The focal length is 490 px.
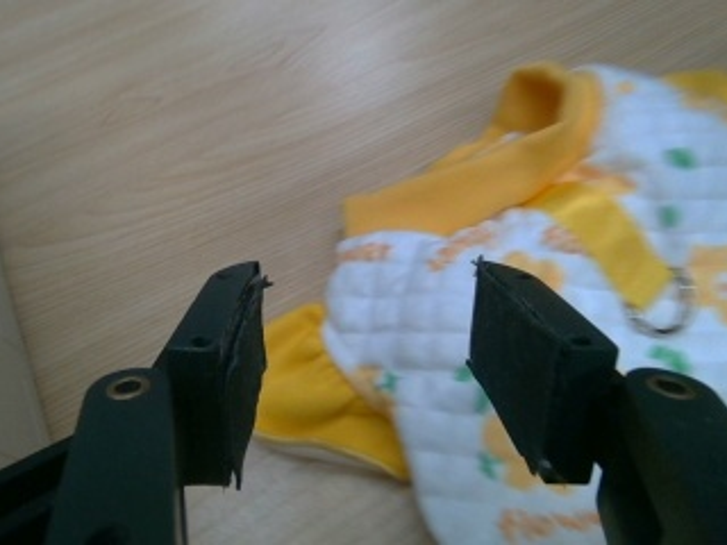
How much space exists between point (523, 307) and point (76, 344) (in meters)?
0.163

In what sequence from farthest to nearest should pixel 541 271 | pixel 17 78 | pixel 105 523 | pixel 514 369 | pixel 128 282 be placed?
pixel 17 78 > pixel 128 282 > pixel 541 271 > pixel 514 369 > pixel 105 523

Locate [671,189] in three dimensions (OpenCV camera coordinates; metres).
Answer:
(0.108, -0.029, 0.184)

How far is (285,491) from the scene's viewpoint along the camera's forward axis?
151 millimetres

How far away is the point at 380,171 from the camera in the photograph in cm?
21.7

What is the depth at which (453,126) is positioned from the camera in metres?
0.231

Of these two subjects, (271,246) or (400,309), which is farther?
(271,246)

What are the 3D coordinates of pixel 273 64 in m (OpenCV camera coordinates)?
(-0.047, -0.109, 0.255)

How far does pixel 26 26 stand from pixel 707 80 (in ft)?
1.174

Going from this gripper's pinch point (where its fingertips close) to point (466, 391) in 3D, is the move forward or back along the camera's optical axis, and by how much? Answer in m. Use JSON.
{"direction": "forward", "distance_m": 0.031}

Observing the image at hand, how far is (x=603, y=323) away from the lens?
0.162 meters

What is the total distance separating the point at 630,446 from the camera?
0.219 ft

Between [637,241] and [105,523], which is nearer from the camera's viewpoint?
[105,523]

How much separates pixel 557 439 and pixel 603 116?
0.146 meters

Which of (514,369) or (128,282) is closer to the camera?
(514,369)

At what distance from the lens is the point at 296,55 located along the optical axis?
0.850ft

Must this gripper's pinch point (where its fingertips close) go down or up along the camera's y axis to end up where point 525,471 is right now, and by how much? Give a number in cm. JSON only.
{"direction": "down", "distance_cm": 4.7}

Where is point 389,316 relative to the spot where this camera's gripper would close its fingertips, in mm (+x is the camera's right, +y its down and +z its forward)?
(9, 7, 45)

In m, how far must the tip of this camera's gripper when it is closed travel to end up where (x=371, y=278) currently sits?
0.054

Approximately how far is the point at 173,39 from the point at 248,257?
0.158 meters

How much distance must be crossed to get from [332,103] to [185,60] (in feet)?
0.295

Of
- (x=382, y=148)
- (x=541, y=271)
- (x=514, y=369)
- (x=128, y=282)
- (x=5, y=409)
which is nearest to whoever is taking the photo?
(x=514, y=369)

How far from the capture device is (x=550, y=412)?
76mm

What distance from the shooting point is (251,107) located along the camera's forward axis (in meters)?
0.239

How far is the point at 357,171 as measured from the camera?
217 mm

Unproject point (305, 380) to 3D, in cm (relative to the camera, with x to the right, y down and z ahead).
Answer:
(-1.9, 3.4, 15.5)
